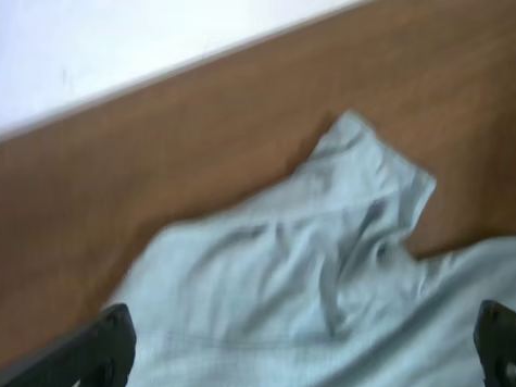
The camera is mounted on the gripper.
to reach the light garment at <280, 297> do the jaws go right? No
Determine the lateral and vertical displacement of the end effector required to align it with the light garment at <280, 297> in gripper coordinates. Left 1.8 centimeters / down 9.7 centimeters
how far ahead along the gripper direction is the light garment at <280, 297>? 11.7 centimeters
